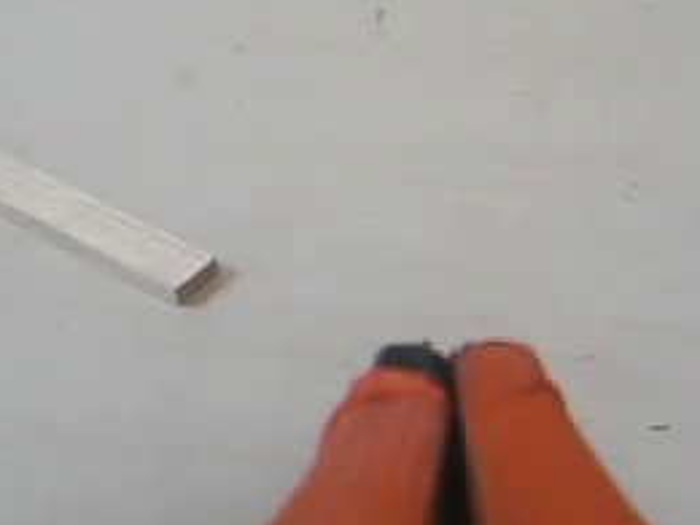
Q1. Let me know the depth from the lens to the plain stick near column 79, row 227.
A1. 42.2 centimetres, roughly.

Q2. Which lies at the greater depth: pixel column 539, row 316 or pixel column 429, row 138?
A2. Pixel column 429, row 138 is further.

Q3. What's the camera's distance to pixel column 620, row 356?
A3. It's roughly 37.4 centimetres from the lens.

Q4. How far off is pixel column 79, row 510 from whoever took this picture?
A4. 35.1 centimetres or so.

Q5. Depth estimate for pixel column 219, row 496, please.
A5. 35.0 centimetres, roughly.

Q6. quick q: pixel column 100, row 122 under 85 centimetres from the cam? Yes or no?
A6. Yes.

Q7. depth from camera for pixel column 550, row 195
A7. Around 43.1 centimetres.

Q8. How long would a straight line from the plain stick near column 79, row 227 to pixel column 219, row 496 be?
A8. roughly 11.2 centimetres

